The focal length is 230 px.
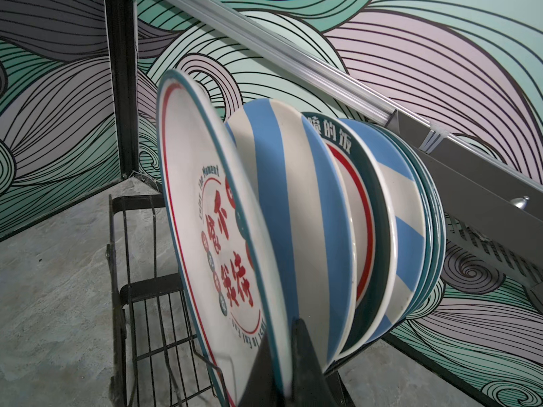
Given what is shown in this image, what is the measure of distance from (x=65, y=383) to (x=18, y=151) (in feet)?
1.151

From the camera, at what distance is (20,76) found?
364mm

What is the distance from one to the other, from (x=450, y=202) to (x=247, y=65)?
35.2 cm

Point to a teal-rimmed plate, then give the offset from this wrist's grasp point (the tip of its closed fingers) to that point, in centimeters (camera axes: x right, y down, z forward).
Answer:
(374, 226), offset (6.3, -3.5, 5.2)

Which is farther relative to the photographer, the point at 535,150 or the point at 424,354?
the point at 424,354

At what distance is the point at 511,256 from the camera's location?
0.211 meters

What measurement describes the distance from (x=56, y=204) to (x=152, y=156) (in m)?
0.207

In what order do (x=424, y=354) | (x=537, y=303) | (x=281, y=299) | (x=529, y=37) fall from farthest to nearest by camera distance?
1. (x=424, y=354)
2. (x=537, y=303)
3. (x=529, y=37)
4. (x=281, y=299)

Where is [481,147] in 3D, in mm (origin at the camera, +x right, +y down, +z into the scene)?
(298, -76, 306)

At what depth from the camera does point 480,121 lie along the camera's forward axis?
292mm

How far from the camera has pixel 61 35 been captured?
0.377 metres

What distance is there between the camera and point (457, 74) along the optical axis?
280 mm

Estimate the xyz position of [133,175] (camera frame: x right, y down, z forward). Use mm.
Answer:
(-359, -70, 623)

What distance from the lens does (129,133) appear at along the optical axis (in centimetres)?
55.6

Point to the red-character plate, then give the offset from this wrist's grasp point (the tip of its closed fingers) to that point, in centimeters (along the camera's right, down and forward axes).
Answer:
(203, 218), offset (-5.8, -3.8, 9.2)

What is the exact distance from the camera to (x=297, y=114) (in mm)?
135

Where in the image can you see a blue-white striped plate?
(285, 197)

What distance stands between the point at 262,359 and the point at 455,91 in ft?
1.243

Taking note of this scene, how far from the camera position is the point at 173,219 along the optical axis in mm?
220

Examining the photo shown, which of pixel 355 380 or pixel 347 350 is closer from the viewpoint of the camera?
pixel 347 350
